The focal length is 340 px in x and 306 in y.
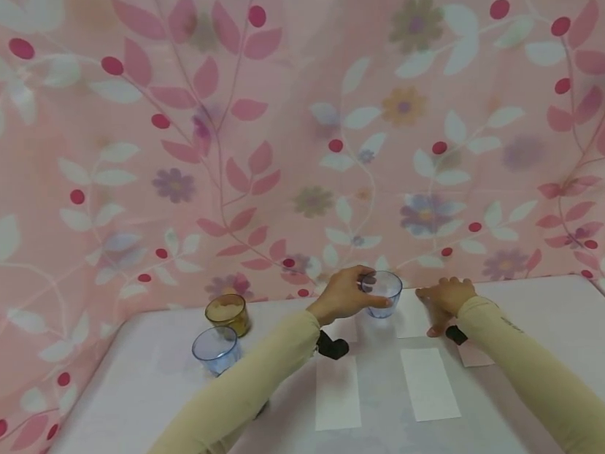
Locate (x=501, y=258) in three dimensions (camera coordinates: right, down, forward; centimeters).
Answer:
(41.6, 7.3, 65.8)

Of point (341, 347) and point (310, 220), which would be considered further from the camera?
point (310, 220)

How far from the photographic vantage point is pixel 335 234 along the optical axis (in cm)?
65.9

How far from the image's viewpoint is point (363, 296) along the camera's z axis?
0.51 m

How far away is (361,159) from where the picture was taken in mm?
572

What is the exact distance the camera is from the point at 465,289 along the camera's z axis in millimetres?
559

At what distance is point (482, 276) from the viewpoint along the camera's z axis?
2.244ft

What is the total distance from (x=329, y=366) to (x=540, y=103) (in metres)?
0.59

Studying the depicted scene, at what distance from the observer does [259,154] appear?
20.66 inches

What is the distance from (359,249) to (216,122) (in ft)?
1.16

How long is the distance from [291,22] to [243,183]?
0.813 feet

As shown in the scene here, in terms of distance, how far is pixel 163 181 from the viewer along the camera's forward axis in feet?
2.02

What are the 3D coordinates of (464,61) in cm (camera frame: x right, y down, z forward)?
(23.3, -26.5, 47.1)

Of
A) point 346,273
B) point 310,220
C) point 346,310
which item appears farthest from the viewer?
point 310,220

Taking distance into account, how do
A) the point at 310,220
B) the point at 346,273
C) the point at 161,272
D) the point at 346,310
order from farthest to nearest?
the point at 161,272 > the point at 310,220 > the point at 346,273 > the point at 346,310

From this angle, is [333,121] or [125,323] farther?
[125,323]

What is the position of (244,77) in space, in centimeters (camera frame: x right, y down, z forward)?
(-7.3, -21.8, 47.4)

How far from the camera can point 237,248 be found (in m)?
0.68

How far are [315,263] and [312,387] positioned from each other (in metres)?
0.26

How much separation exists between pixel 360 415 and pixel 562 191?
56.1cm

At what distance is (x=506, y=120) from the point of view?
50.9 centimetres

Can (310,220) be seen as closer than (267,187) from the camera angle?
No

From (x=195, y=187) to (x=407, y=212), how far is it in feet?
1.22
